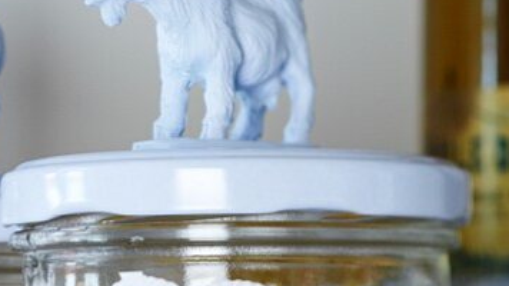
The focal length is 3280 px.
**Question:** The white jar lid @ (235, 185): how long?
[1] 0.407m
[2] 0.198m
[3] 0.047m
[4] 0.097m
**Answer:** 4

